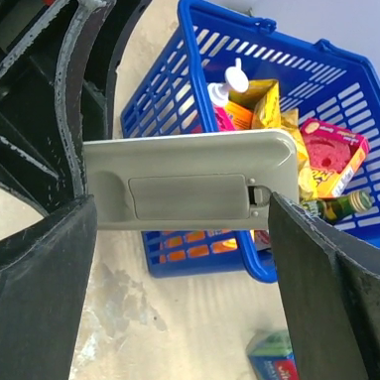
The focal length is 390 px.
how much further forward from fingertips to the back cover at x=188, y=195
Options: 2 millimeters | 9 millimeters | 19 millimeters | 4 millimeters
19 millimeters
